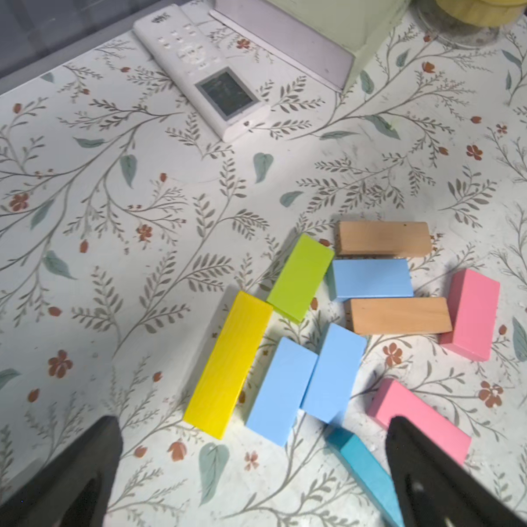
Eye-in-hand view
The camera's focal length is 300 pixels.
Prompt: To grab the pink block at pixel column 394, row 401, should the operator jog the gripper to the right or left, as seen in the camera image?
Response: right

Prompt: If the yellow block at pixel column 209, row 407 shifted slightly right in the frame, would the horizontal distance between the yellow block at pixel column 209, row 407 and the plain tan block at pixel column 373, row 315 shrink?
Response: yes

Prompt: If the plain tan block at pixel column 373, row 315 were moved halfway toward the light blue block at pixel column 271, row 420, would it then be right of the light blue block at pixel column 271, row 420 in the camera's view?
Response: yes

